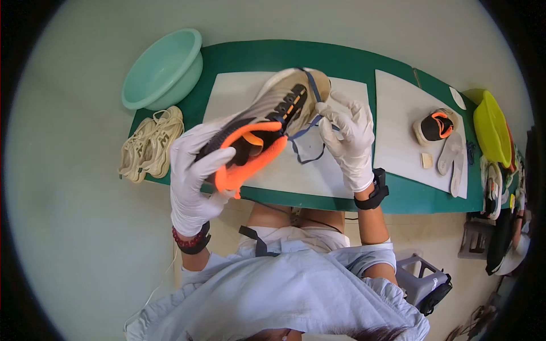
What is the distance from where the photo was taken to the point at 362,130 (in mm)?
228

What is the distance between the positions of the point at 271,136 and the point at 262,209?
0.400m

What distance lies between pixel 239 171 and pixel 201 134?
7.3 cm

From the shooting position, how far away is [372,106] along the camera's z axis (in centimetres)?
45.5

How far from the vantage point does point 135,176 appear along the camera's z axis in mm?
472

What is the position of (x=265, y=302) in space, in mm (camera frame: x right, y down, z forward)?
(-10, 191, 199)

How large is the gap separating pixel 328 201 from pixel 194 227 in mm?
331

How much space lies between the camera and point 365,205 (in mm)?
298

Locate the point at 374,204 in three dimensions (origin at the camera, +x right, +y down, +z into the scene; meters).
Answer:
(0.198, 0.068, 0.294)

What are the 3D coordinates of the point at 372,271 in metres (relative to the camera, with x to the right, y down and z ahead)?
(0.201, 0.205, 0.263)

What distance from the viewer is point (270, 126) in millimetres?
195

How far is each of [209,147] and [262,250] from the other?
1.137 ft

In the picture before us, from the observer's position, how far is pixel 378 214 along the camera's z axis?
297 mm

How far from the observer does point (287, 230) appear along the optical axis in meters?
0.571

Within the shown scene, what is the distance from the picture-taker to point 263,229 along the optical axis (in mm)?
581

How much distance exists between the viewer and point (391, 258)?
258 mm
